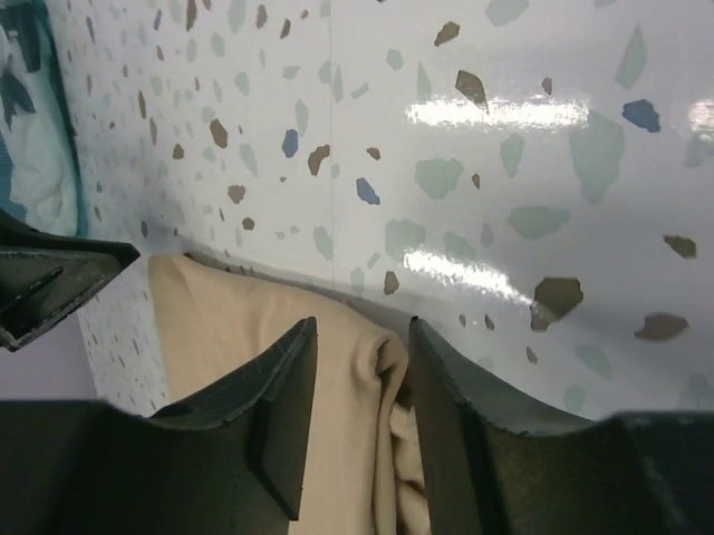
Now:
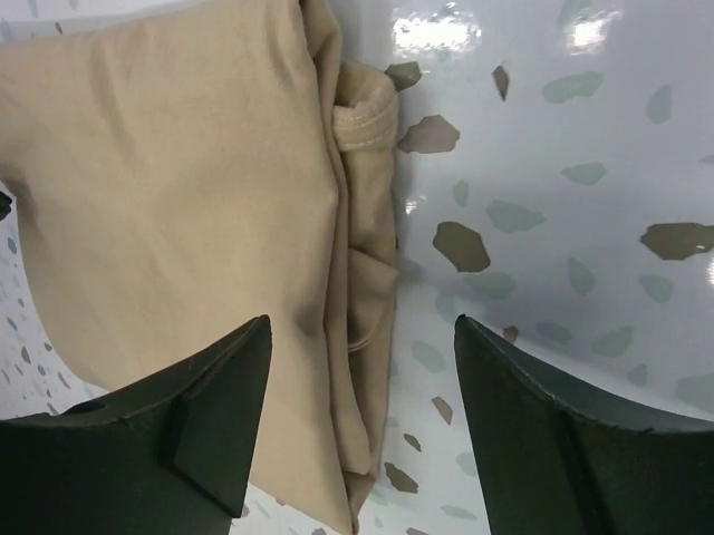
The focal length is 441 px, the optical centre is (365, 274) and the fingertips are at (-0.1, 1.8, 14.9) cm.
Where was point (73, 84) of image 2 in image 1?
[231, 315]
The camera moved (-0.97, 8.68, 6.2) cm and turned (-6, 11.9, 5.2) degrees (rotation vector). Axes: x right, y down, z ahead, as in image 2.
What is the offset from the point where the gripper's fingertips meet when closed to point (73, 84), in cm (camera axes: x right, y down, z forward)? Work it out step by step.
In image 1: (231, 315)
Lens distortion: small
Without the rotation = (231, 315) rotated by (6, -11.9, -5.2) degrees = (126, 288)
Parallax in y = 288 - 84 = 204 px
Pixels from centre = 288 - 274 = 14 px
Depth = (focal length * move down - pixels from centre * move ahead) / parallax = (441 * 8.68 - 14 * 6.2) / 204 = (3827.88 - 86.8) / 204 = 3741.08 / 204 = 18.3 cm
Right of the camera ~ -12.4 cm
Down from the camera ~ -8.0 cm
From the fingertips = (right, down, depth) - fingertips = (-12.4, -8.0, 18.3) - (-0.1, 1.8, 14.9) = (-12.3, -9.8, 3.4) cm
Between the fingers? no
